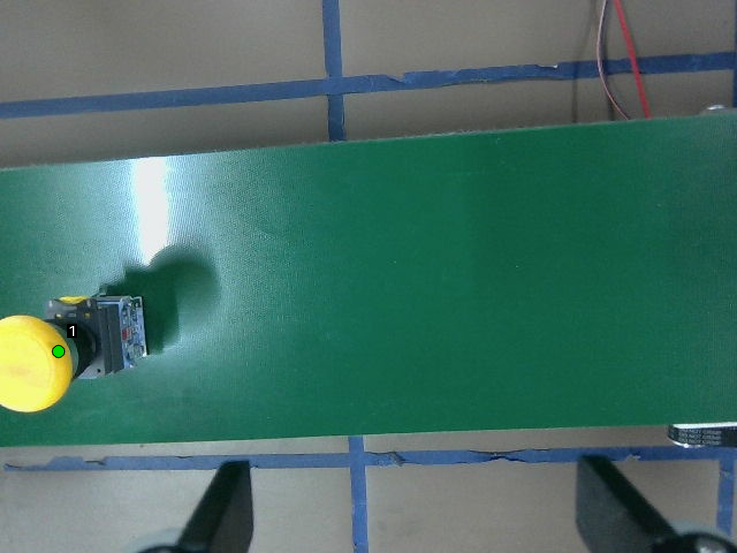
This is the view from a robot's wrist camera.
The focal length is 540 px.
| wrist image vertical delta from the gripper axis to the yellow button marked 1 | 1.9 cm up |
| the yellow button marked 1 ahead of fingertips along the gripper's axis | 6.7 cm |
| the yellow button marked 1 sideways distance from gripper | 14.4 cm left |
